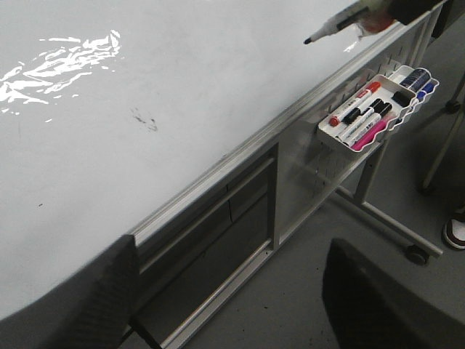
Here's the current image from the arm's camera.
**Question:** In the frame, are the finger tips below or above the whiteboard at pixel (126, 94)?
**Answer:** The finger tips appear below the whiteboard at pixel (126, 94) in the frame.

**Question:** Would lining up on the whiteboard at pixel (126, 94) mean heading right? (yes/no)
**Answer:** No.

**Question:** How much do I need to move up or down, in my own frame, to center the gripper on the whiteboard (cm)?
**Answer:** Estimate: 1.3 cm up.

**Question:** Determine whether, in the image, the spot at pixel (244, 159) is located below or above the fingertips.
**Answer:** In the image, the spot at pixel (244, 159) is above the fingertips.

